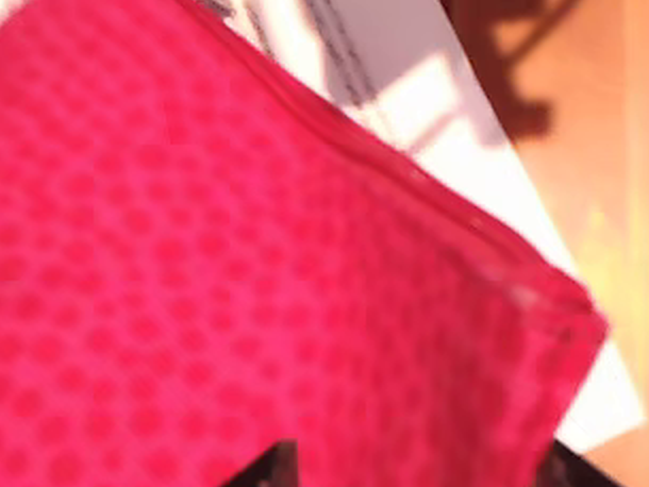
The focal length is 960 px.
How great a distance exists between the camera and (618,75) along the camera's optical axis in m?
0.258

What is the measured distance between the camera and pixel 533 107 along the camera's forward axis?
258mm

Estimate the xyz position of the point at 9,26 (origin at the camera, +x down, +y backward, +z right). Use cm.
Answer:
(-5.2, -23.6, -7.5)

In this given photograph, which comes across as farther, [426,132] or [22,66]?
[426,132]

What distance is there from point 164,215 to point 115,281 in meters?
0.018

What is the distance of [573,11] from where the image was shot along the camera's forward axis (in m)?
0.264

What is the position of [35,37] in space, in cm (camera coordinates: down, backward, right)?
(-4.9, -23.4, -6.8)

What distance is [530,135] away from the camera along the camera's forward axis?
0.257 meters

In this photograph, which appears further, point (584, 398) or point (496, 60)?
point (496, 60)

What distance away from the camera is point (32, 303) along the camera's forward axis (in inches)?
8.29

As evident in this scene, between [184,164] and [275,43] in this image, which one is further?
[275,43]

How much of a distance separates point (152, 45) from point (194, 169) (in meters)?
0.033

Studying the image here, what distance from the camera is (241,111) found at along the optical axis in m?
0.227

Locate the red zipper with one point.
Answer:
[367,143]

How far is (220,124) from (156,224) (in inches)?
1.12

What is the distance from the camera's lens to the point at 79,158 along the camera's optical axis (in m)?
0.222

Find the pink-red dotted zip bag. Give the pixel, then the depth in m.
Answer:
[154,290], 0.211 m

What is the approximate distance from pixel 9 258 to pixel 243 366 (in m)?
0.057

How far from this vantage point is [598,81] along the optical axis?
0.259 m
